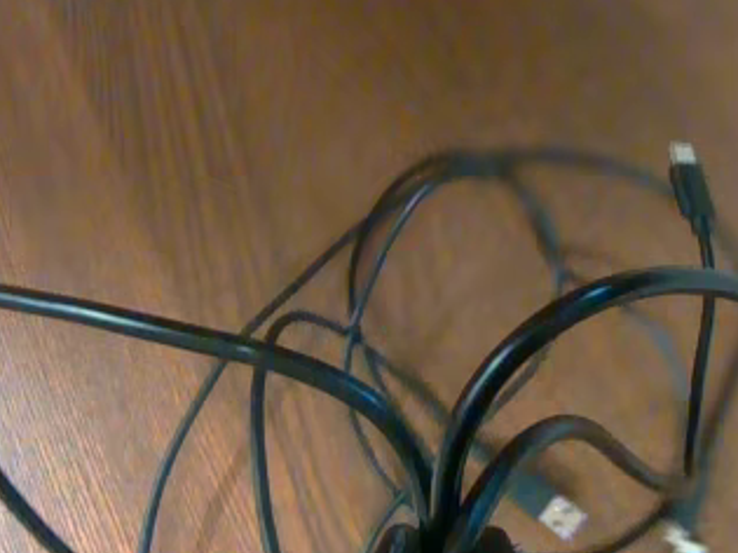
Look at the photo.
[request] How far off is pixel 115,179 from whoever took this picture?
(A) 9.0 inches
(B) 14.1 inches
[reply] B
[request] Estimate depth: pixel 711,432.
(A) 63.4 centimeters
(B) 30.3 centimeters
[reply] B
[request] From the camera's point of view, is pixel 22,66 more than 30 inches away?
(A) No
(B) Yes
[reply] A
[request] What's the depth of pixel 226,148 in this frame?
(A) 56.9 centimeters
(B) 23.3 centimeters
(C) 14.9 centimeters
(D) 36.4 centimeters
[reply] D
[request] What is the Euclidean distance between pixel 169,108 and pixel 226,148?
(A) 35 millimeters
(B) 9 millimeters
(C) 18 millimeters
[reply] A
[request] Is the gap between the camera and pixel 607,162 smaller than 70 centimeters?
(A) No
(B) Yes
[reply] B
